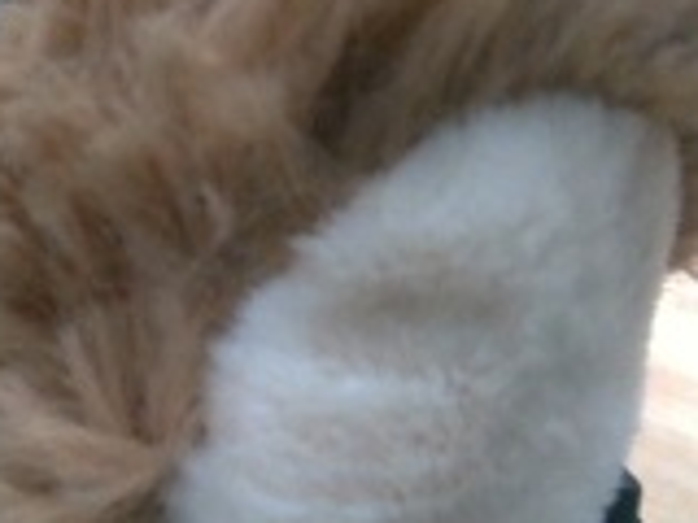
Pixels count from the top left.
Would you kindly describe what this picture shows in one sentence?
A blurry close-up shows shaggy brown fur beside a smoother, short-piled white fuzzy part, with a bright surface and a small dark object at the right edge.
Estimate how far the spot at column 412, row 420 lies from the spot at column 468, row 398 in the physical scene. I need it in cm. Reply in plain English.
distance from the spot at column 468, row 398 to the spot at column 412, row 420 is roughly 0.4 cm
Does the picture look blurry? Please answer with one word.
Yes
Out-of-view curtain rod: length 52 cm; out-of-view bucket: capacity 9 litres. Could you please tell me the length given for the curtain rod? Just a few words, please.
52 cm
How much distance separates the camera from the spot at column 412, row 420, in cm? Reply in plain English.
From the lens, the spot at column 412, row 420 is about 6.7 cm away.
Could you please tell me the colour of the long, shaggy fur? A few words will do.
Light brown
